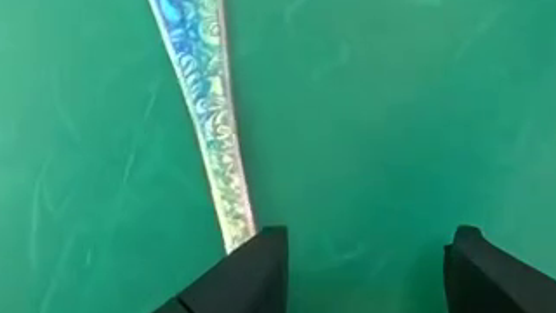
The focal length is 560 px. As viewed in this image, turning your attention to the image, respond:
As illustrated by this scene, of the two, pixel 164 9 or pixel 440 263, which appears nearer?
pixel 440 263

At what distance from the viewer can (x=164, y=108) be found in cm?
11.9

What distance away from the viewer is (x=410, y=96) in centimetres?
11.6

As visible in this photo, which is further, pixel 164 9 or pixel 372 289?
pixel 164 9

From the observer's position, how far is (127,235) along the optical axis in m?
0.109

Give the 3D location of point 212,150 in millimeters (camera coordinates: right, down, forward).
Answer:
(-13, -1, 113)

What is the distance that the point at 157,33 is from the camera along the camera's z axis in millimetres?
125

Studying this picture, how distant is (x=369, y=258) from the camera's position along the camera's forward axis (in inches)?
4.14

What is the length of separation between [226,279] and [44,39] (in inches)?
2.94

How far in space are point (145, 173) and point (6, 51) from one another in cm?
4.2

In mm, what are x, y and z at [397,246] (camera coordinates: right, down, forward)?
(22, 17, 106)

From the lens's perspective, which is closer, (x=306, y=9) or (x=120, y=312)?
(x=120, y=312)

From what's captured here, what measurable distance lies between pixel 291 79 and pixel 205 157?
0.024m

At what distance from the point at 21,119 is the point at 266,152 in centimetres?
5.1

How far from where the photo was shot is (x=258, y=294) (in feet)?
0.258

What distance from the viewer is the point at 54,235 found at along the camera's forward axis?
0.110 meters

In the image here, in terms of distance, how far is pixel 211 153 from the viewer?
0.113 m

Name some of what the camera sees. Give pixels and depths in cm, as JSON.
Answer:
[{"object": "iridescent utensil", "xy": [197, 86], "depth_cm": 11.8}]
